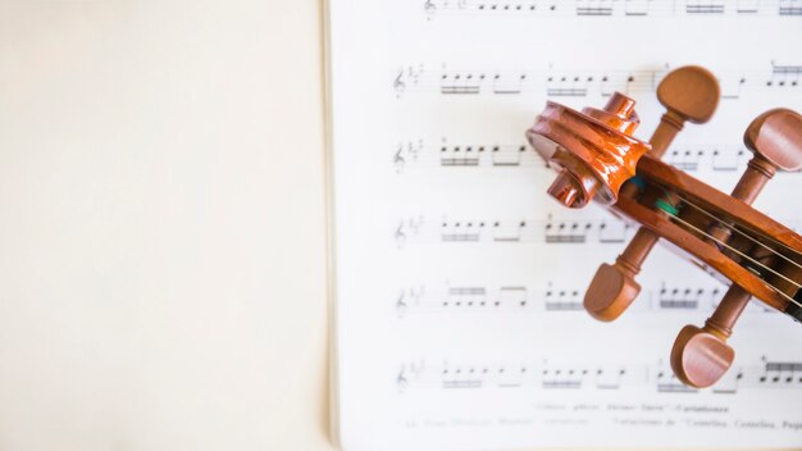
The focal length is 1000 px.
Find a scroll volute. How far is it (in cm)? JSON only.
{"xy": [588, 149], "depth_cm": 35.8}
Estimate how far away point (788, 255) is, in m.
0.366
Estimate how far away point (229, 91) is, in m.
0.432
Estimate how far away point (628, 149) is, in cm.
35.9
